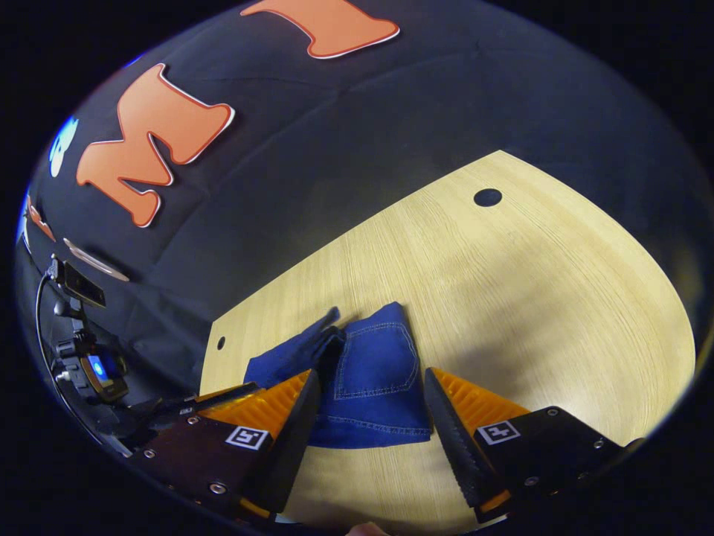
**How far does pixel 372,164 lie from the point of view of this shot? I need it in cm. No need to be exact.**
Somewhere near 43 centimeters.

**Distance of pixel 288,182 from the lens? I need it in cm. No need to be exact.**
Depth: 42 centimeters.

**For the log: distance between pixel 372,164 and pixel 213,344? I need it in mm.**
About 834 millimeters.

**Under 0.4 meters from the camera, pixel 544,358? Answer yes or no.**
yes

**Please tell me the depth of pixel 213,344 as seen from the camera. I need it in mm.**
714 millimeters or so.

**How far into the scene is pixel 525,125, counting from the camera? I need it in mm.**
Approximately 341 millimeters.

